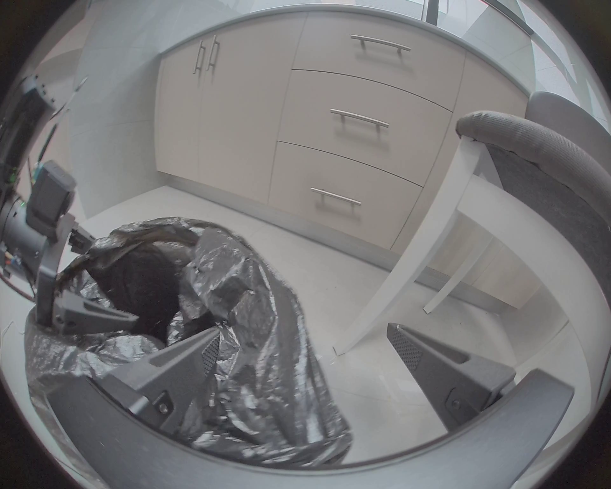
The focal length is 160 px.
(1) depth from camera for the spot at column 290, row 274
Solution: 48.9 centimetres
(2) depth from camera for the spot at column 407, row 341
Solution: 6.5 centimetres
(3) depth from camera for the spot at column 330, row 259
Solution: 59.1 centimetres
(4) depth from camera for the spot at column 315, row 219
Solution: 54.9 centimetres
(5) depth from camera for the spot at column 358, row 201
Solution: 47.0 centimetres
(6) depth from camera for the spot at column 353, row 182
Solution: 44.8 centimetres
(7) Estimate depth: the spot at column 267, row 196.
Solution: 56.5 centimetres
(8) How far is the spot at column 358, row 201 from the spot at column 267, row 196?
Solution: 31.2 centimetres
